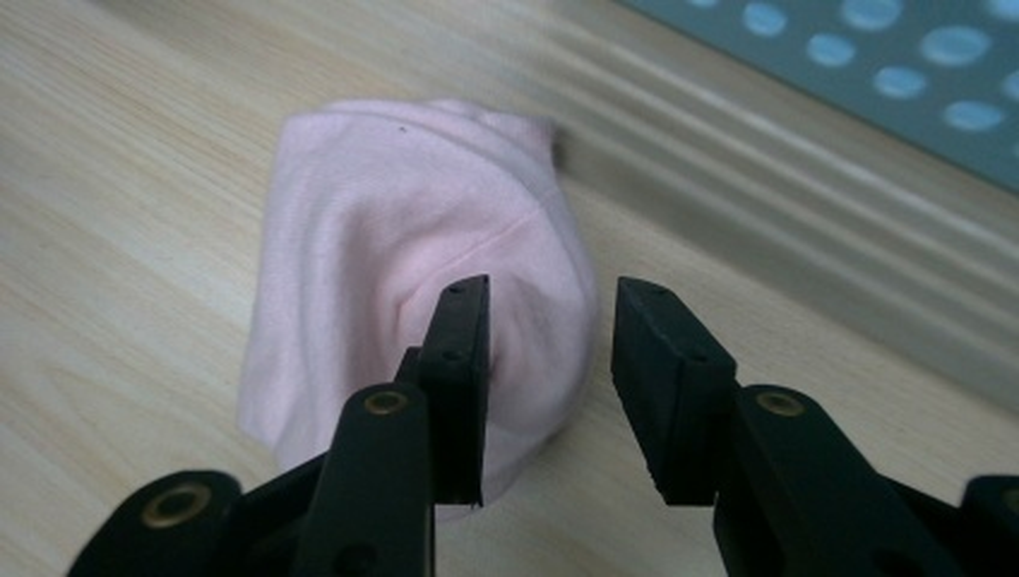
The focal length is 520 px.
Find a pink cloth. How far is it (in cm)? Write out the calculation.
Location: (419, 203)
Opposite edges: (262, 266), (594, 321)
Span in pixels = sqrt((594 - 262)^2 + (321 - 266)^2) = 337 px
True span ≈ 8.3 cm
Depth = focal length * true span / span in pixels = 520 * 8.3 / 337 = 12.8 cm
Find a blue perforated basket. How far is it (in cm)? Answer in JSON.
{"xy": [907, 61], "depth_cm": 9.9}
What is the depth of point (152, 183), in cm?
15.5
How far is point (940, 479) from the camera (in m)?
0.124
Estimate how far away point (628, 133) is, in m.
0.136
